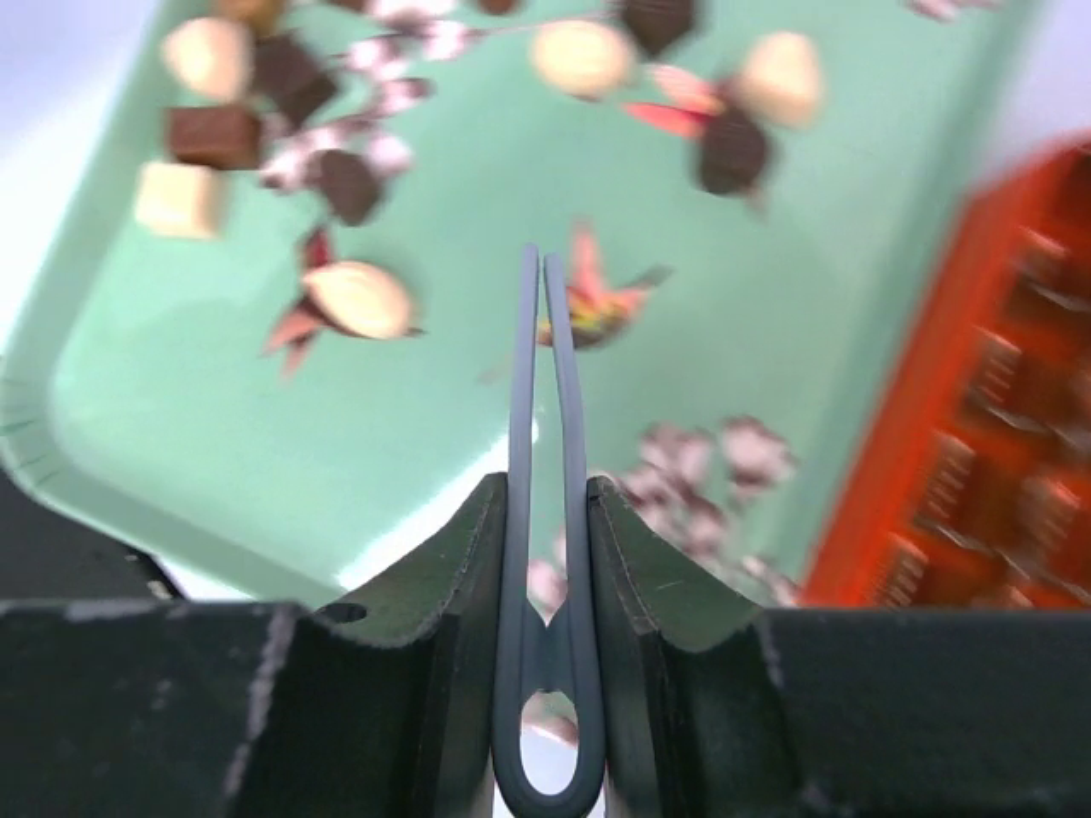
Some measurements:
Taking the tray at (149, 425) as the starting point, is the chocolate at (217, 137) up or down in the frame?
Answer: up
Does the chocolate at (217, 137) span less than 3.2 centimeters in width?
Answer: Yes.
